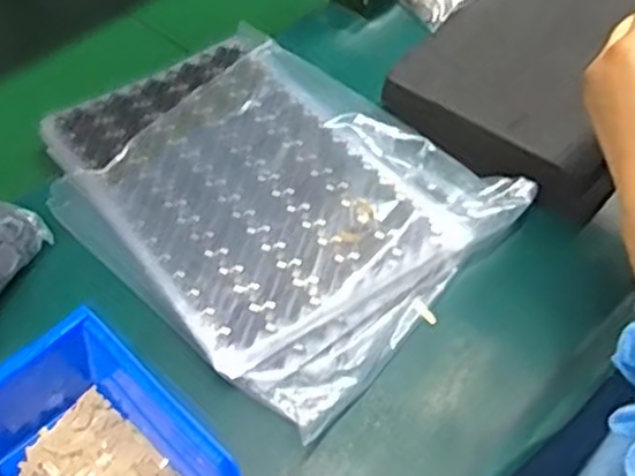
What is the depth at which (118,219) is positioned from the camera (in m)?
0.50

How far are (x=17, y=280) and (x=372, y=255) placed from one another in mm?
235

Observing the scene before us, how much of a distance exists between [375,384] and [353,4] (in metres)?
0.36

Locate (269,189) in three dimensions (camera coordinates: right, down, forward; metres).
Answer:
(-0.036, -0.034, 0.534)

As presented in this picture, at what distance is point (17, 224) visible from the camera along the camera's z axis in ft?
1.53

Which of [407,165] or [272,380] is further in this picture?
[407,165]

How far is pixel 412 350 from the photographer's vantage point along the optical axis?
49.1 cm

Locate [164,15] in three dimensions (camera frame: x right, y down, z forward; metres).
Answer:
(-0.144, -0.209, 0.693)

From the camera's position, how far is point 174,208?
0.51 meters

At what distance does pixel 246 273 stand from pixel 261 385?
0.245 feet

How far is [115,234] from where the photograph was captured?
49.1 cm

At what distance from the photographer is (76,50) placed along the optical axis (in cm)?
64.5

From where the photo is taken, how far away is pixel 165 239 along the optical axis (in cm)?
49.4

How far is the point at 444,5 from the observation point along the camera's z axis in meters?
0.70

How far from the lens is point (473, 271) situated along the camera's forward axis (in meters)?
0.53

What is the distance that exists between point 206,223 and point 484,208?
0.612 ft

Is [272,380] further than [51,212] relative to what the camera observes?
No

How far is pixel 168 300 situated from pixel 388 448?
155 mm

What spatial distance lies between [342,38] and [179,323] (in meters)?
0.33

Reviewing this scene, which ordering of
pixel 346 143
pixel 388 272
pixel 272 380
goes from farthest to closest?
1. pixel 346 143
2. pixel 388 272
3. pixel 272 380

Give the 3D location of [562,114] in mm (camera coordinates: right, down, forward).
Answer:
(165, -86, 569)

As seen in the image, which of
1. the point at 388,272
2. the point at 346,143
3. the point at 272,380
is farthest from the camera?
the point at 346,143
